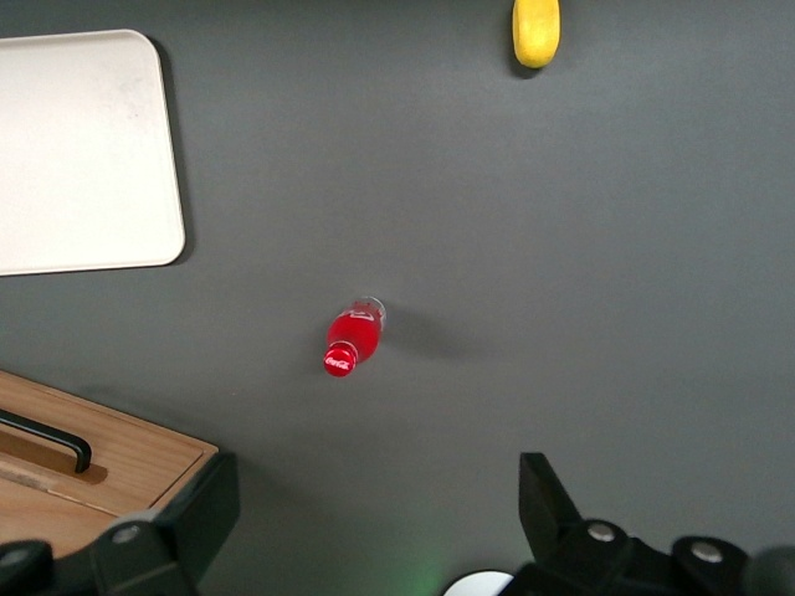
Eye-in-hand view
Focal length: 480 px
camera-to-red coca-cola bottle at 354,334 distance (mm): 462
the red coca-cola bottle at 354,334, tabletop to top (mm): 189
